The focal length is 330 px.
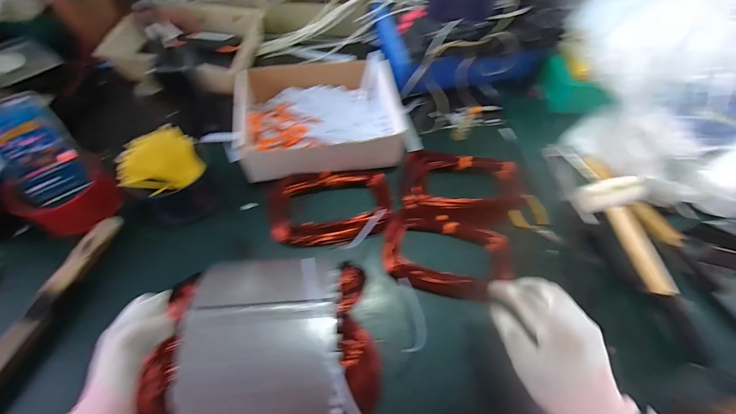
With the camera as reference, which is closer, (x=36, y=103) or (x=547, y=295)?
(x=547, y=295)

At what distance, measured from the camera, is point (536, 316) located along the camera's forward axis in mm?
304

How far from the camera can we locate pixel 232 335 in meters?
0.23

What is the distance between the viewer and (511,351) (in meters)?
0.32

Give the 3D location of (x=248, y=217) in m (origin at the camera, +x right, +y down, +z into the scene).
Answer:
(-0.185, 0.016, 0.504)

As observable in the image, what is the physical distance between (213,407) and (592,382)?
300 mm

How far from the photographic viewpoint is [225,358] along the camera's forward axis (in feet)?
0.73

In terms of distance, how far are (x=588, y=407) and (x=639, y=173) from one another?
0.40m

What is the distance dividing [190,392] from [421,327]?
0.29 m

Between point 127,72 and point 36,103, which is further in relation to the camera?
point 127,72

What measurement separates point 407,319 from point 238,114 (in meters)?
0.38

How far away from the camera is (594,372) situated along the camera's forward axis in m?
0.28

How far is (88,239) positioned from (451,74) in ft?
2.01

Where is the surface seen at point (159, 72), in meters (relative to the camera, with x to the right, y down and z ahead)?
(-0.297, -0.191, 0.464)

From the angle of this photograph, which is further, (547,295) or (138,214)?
(138,214)

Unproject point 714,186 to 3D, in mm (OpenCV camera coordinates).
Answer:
(532, -32, 501)

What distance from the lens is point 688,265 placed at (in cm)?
47.4

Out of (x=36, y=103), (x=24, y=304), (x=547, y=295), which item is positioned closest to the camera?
(x=547, y=295)

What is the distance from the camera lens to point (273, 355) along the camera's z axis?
232 millimetres

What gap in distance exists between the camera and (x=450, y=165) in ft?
1.77

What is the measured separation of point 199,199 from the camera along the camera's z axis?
479 mm

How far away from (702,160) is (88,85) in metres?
1.00

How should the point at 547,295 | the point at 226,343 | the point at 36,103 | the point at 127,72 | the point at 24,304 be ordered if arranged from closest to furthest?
the point at 226,343, the point at 547,295, the point at 24,304, the point at 36,103, the point at 127,72
